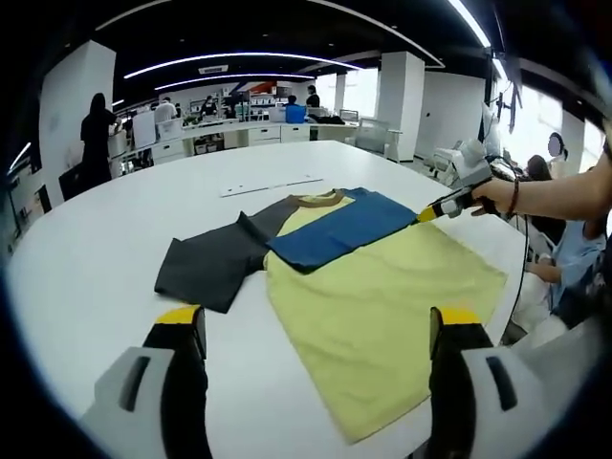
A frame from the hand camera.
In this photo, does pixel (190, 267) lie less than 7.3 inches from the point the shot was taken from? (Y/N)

N

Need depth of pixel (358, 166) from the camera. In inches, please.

The depth is 28.4 inches.

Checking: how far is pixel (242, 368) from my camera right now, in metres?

0.150 metres or so.

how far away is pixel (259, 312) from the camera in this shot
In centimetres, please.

Close to 21.1 centimetres.

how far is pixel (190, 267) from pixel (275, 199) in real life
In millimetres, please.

About 258 millimetres.

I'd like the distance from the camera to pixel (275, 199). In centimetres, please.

45.8 centimetres from the camera.

